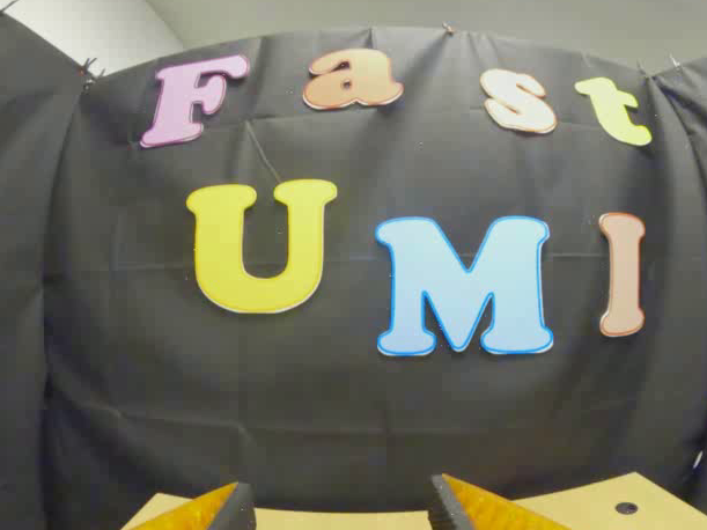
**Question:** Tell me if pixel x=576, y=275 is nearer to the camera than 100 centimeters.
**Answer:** Yes

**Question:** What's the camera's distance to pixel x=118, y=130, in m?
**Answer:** ~0.837 meters

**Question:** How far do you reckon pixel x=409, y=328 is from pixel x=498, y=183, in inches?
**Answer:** ~16.9 inches

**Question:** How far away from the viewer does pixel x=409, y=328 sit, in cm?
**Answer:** ~71.7 centimeters

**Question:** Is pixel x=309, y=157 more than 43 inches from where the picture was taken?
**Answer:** No

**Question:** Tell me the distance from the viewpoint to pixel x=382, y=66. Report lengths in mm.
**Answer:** ~870 millimeters

